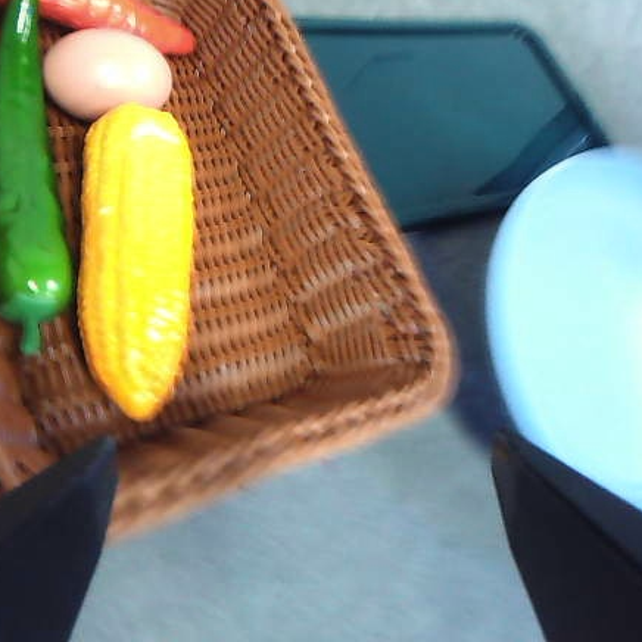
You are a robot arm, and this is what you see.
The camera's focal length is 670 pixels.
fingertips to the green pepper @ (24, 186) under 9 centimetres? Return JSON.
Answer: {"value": false}
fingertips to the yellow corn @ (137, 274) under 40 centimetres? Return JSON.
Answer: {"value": true}
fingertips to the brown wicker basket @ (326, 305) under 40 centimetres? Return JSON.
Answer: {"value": true}
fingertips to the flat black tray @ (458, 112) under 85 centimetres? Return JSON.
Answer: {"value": true}
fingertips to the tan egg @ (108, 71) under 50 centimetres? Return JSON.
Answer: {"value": true}
